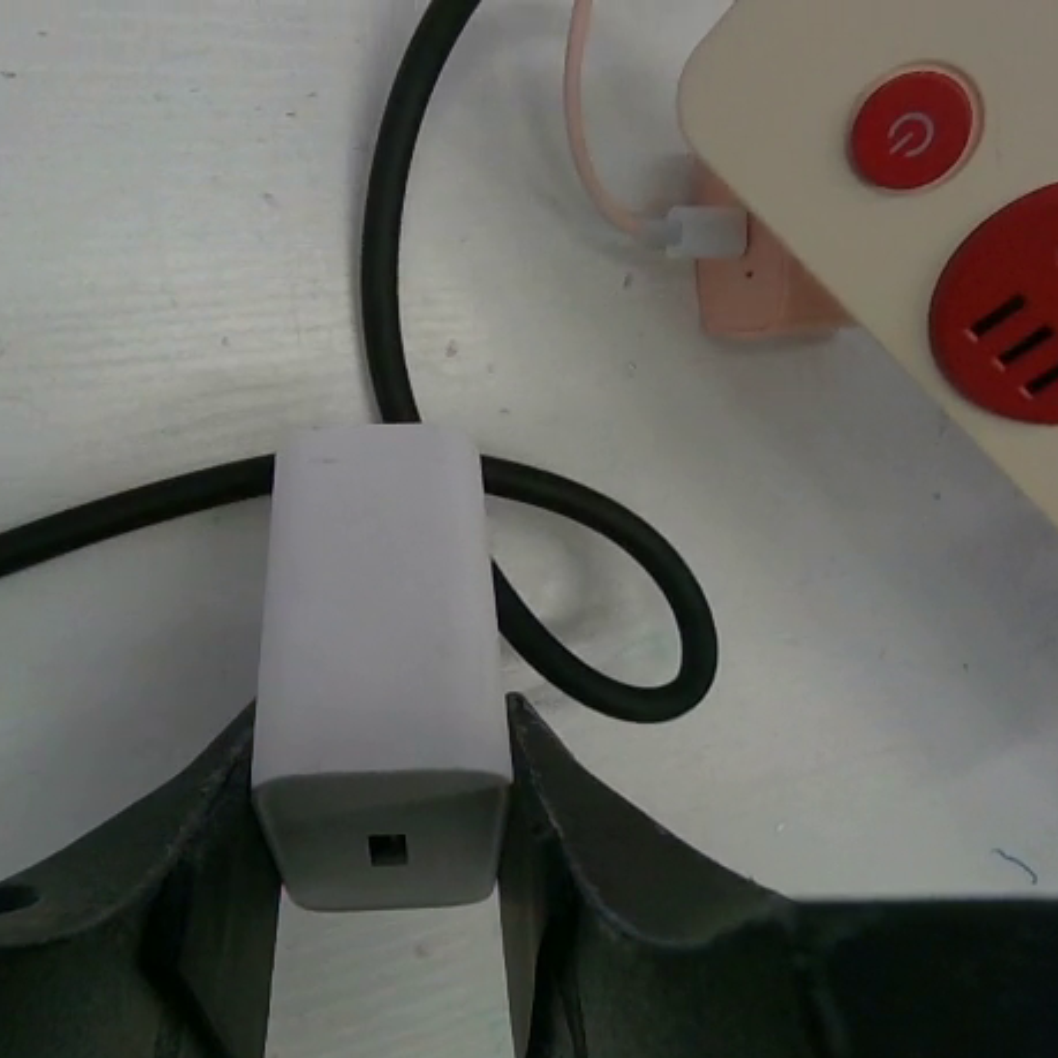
<question>Rotate the picture so its right edge becomes the top. Is the white plug at (379, 724) now below or above the red switch at (918, 121)?
Options: below | above</question>
<answer>below</answer>
<question>Looking at a transparency of this image from the side where it reads correctly, is the red switch at (918, 121) to the left or right?
Options: left | right</question>
<answer>right</answer>
